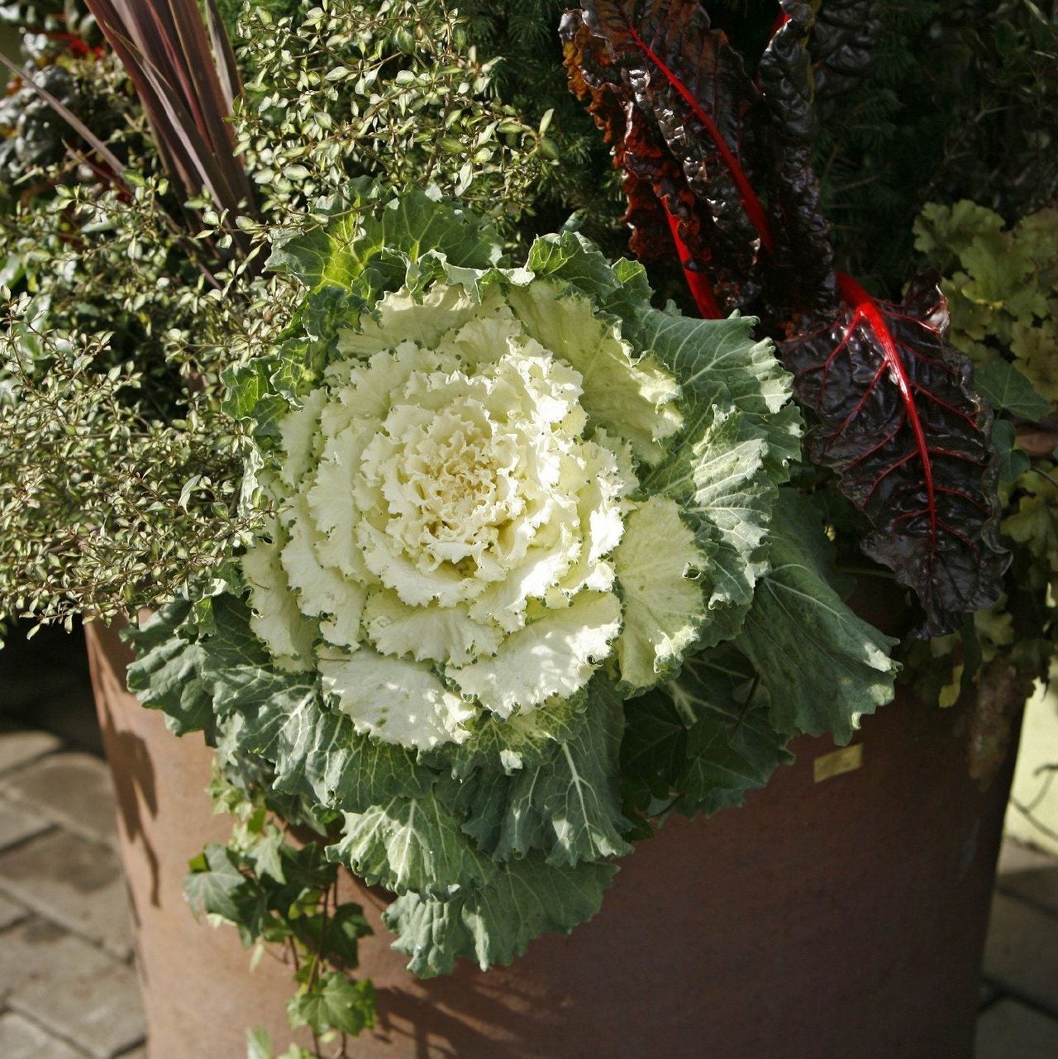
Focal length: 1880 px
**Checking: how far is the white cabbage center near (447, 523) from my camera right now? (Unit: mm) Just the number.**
883

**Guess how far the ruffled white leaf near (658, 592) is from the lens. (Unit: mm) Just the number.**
861

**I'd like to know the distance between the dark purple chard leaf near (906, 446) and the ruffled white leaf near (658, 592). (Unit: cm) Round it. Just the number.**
15

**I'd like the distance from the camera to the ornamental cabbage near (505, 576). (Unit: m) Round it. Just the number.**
0.87

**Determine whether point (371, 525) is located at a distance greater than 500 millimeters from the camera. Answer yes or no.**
yes

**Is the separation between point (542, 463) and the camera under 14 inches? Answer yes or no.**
no

